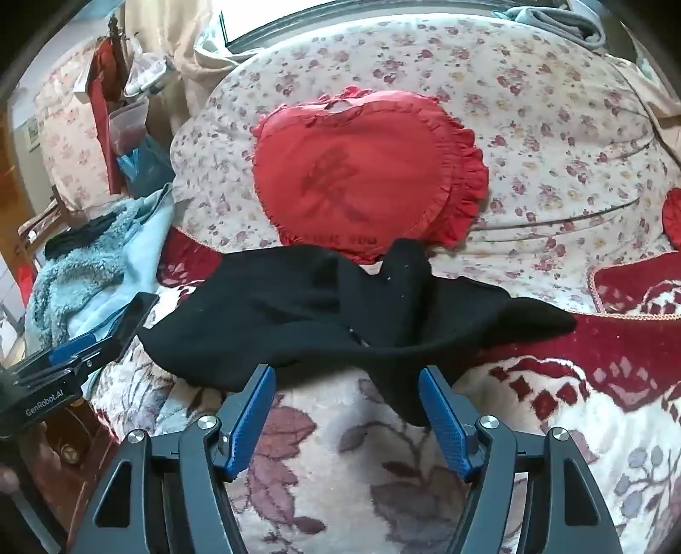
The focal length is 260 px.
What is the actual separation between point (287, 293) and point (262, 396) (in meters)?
0.218

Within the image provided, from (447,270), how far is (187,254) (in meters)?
0.538

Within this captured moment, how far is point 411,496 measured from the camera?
0.155 m

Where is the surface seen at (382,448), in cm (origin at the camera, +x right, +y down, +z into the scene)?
(3.3, 11.9, 19.0)

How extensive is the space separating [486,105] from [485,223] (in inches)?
9.83

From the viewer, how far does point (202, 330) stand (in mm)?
290

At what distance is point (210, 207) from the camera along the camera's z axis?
63.0cm

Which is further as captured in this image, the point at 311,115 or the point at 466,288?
the point at 311,115

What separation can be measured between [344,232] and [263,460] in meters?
0.347

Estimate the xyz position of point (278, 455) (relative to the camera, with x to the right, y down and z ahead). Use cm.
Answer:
(-5.6, 13.5, 20.0)

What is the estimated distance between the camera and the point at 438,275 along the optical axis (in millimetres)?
396

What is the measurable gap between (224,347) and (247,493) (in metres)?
0.151

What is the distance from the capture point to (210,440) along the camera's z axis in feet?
0.222

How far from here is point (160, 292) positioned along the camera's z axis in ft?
1.455

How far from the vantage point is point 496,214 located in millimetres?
382

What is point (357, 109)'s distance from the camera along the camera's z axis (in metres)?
0.311

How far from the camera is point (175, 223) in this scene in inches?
21.94

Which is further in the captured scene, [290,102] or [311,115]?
[290,102]

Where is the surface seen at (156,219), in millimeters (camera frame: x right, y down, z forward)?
(-460, -205, 505)

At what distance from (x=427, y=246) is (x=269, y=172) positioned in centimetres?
31.6

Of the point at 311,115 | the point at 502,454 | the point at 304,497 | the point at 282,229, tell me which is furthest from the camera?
the point at 282,229

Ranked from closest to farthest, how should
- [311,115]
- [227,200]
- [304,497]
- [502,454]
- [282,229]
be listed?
[502,454] < [304,497] < [311,115] < [282,229] < [227,200]
